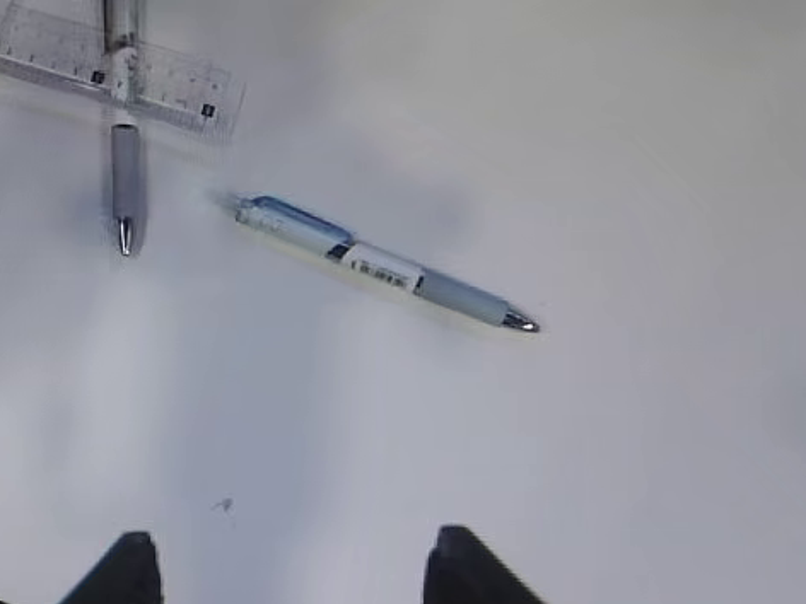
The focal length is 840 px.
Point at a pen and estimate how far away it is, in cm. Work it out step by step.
Location: (265, 214)
Edge pixels: (228, 198), (538, 328)
Apparent span = √((538 - 228)² + (328 - 198)²) = 336 px
Actual span ≈ 14.5 cm
Depth = focal length · actual span / apparent span = 840 · 14.5 / 336 = 36.2 cm
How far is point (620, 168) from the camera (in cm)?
36.4
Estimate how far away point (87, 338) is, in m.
0.369
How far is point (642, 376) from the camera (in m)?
0.359
